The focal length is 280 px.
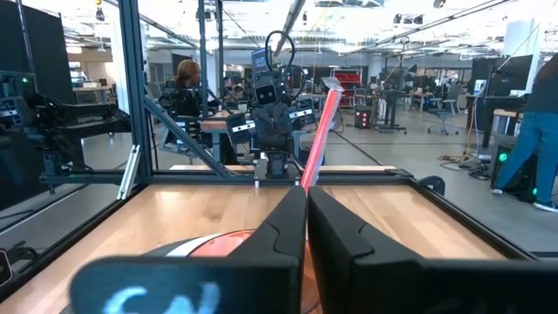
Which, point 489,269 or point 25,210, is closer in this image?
point 489,269

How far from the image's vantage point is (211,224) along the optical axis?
557 mm

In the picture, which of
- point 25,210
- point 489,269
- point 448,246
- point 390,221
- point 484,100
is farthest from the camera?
point 484,100

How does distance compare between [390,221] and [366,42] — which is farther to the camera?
[366,42]

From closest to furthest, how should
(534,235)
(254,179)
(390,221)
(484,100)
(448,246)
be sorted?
(448,246)
(390,221)
(254,179)
(534,235)
(484,100)

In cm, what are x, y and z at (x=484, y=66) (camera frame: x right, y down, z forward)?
(255.8, -111.3, 348.3)

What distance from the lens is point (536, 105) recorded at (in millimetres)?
2641

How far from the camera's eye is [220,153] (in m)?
2.120

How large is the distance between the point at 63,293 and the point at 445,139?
222.99 inches

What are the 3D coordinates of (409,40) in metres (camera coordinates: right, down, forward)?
(2.212, -1.952, 4.744)

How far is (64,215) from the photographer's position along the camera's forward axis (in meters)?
2.537

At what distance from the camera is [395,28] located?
4.684 metres

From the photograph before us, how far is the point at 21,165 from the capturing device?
271.8 centimetres

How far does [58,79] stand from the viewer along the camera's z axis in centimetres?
312.3

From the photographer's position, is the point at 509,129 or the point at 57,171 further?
the point at 509,129

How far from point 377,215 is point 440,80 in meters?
5.154

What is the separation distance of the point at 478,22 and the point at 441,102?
135.9cm

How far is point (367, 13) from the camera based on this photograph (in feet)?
14.982

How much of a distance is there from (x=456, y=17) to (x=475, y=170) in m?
2.680

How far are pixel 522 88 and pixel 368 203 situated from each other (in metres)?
3.696

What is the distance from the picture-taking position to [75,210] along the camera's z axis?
2.631m

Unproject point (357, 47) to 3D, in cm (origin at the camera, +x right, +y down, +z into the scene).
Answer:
(134.5, -183.2, 475.2)

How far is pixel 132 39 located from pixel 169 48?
4.251 m
